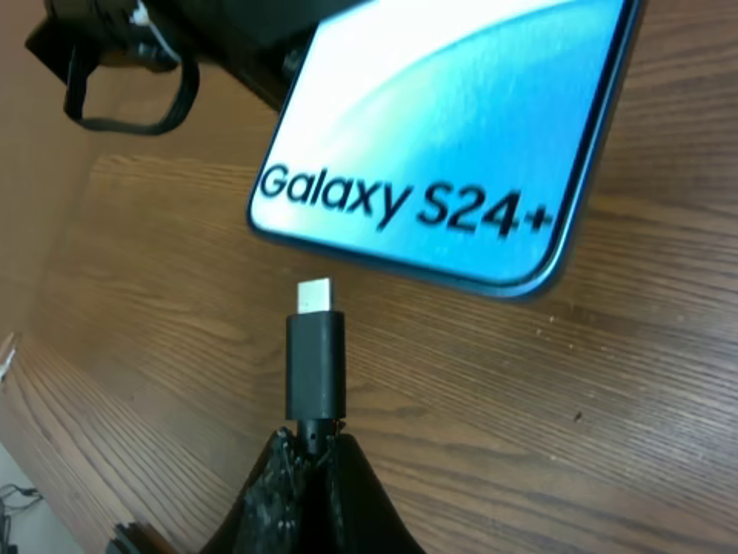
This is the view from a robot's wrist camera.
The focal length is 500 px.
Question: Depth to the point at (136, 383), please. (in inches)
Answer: 21 inches

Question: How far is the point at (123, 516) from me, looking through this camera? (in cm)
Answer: 47 centimetres

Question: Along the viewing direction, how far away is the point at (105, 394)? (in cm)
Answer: 55 centimetres

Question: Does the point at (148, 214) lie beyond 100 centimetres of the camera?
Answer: No

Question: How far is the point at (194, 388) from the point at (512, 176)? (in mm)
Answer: 445 millimetres

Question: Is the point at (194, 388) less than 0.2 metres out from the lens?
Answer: No

